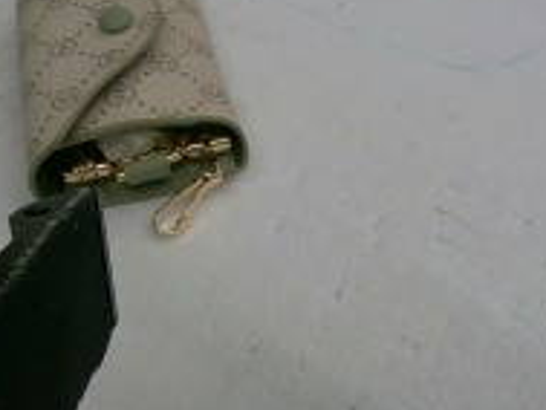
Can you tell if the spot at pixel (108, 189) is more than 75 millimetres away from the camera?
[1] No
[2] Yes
2
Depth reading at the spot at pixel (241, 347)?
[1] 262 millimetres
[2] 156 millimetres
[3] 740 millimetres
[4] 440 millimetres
2
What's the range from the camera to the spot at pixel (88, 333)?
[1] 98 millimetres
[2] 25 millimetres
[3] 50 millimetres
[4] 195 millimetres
1
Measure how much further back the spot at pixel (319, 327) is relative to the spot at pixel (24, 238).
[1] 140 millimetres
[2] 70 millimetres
2
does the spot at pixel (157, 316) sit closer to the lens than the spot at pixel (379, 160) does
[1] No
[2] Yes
2
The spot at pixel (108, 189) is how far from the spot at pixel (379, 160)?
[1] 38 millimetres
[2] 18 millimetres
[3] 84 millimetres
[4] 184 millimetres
3
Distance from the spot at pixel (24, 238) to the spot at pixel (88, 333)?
19 millimetres
